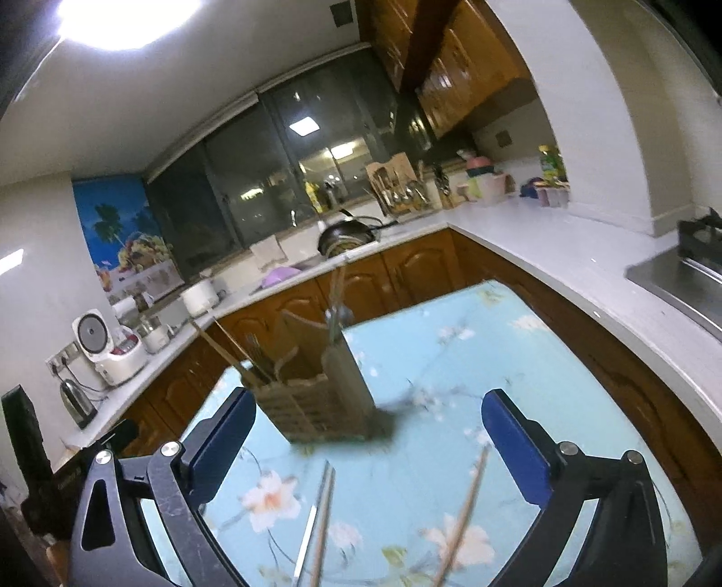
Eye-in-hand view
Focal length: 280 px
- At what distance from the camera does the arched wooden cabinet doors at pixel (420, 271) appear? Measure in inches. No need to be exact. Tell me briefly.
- From the lens, the arched wooden cabinet doors at pixel (420, 271) is about 52 in away.
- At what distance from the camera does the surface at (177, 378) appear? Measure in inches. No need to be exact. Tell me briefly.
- From the lens, the surface at (177, 378) is about 43 in away.
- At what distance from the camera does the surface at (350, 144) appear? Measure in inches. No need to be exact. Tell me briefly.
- From the lens, the surface at (350, 144) is about 68 in away.
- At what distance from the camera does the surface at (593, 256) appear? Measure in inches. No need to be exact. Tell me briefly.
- From the lens, the surface at (593, 256) is about 16 in away.
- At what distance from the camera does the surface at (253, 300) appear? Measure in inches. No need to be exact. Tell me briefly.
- From the lens, the surface at (253, 300) is about 57 in away.
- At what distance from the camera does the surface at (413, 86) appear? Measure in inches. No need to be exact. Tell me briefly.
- From the lens, the surface at (413, 86) is about 54 in away.
